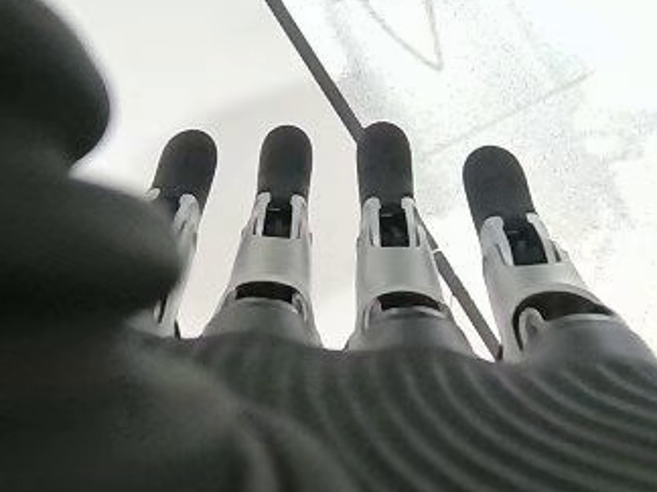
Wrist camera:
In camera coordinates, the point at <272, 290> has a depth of 10.5 centimetres.
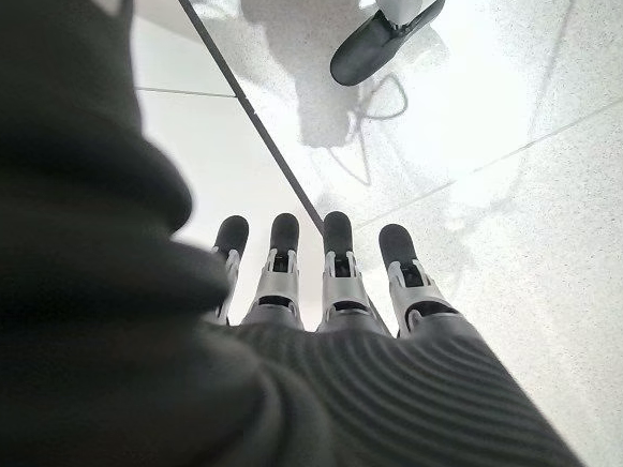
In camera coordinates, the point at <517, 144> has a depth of 51.1 centimetres.
